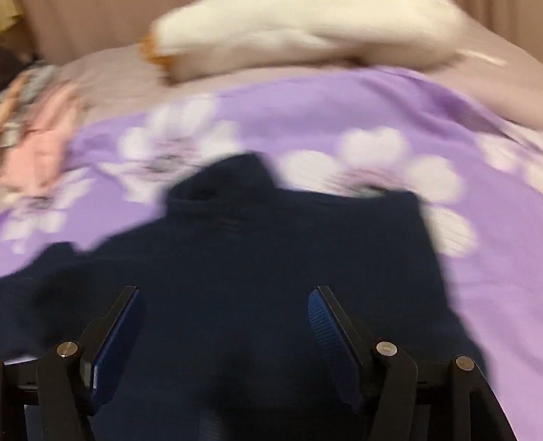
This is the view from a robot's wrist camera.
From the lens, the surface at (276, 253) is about 0.259 m away.
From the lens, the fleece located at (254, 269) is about 0.256 m away.
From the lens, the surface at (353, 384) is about 0.071 m away.
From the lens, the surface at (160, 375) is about 0.201 m away.
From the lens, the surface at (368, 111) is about 0.366 m away.
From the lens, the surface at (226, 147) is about 0.413 m away.
